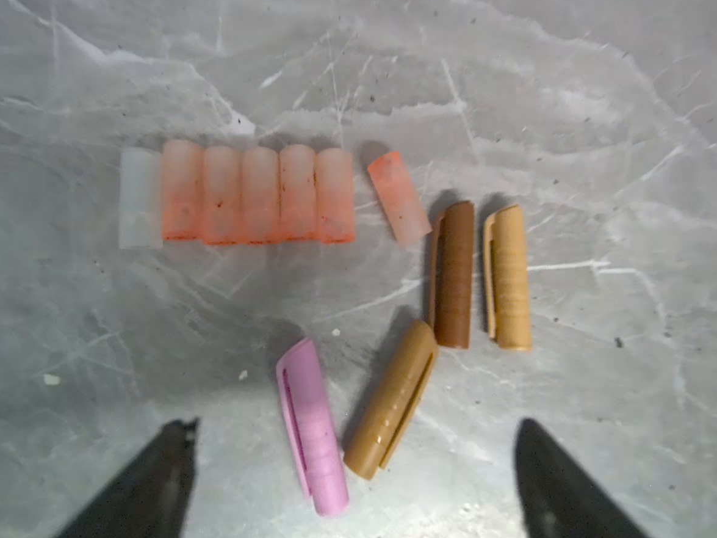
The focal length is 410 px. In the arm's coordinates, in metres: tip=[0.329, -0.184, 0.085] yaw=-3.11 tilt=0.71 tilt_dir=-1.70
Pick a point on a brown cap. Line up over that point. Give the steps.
Brown cap: at (393, 403)
Going straight down, the gripper lands at: (328, 395)
Error right in the picture ≈ 0.026 m
Error up in the picture ≈ -0.003 m
Picture right, in the arm's axes = (cos(yaw), sin(yaw)) = (cos(-3.11), sin(-3.11)) = (-1.000, -0.032)
Picture up, in the arm's axes = (-sin(yaw), cos(yaw)) = (0.032, -1.000)
Move = error right × picture right + error up × picture up = 0.026 × (-1.000, -0.032) + (-0.003) × (0.032, -1.000) = (-0.026, 0.002) m
Target = tip + move = (0.329, -0.184) + (-0.026, 0.002) = (0.303, -0.182) m
Distance to move = √((-0.026)² + 0.002²) = 0.026 m
Lined up to begin with (within 0.02 m)? 0.026 ≥ 0.02, so no
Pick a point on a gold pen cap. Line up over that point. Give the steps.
Gold pen cap: at (503, 240)
Going straight down, the gripper lands at: (328, 395)
Error right in the picture ≈ 0.076 m
Error up in the picture ≈ 0.057 m
Picture right, in the arm's axes = (cos(yaw), sin(yaw)) = (cos(-3.11), sin(-3.11)) = (-1.000, -0.032)
Picture up, in the arm's axes = (-sin(yaw), cos(yaw)) = (0.032, -1.000)
Move = error right × picture right + error up × picture up = 0.076 × (-1.000, -0.032) + 0.057 × (0.032, -1.000) = (-0.074, -0.059) m
Target = tip + move = (0.329, -0.184) + (-0.074, -0.059) = (0.255, -0.243) m
Distance to move = √((-0.074)² + (-0.059)²) = 0.095 m
Lined up to begin with (within 0.02 m)? 0.095 ≥ 0.02, so no
